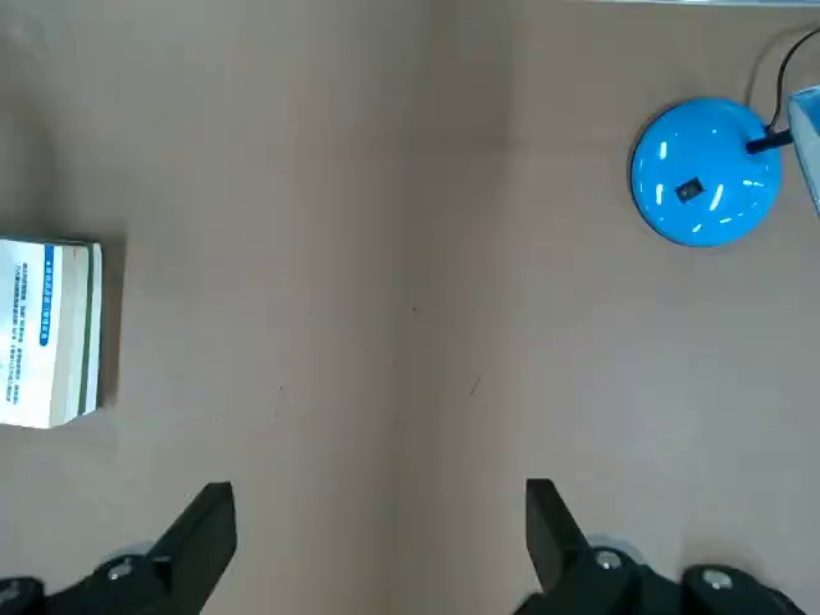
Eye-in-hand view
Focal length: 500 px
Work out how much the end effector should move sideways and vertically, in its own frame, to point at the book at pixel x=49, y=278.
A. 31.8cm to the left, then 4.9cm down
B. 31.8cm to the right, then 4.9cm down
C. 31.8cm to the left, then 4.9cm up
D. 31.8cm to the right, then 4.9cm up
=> C
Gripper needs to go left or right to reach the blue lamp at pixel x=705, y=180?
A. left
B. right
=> B
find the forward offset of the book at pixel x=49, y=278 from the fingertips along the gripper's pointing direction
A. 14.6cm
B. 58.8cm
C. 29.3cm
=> C
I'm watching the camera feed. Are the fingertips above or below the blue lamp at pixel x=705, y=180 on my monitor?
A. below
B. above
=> A
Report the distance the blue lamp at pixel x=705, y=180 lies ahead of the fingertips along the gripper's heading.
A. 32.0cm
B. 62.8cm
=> A
